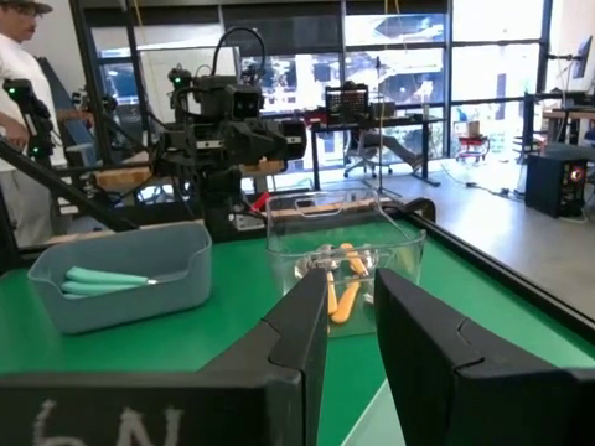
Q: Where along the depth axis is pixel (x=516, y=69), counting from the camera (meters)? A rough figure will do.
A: ~4.34 meters
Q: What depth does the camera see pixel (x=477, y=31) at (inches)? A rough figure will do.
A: ~167 inches
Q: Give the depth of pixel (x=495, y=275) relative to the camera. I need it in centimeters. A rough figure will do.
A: ~55 centimeters
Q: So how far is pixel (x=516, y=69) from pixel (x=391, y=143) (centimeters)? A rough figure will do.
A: ~171 centimeters
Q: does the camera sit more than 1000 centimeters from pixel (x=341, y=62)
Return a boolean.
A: false
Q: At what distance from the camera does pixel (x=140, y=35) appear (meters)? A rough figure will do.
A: ~3.90 meters
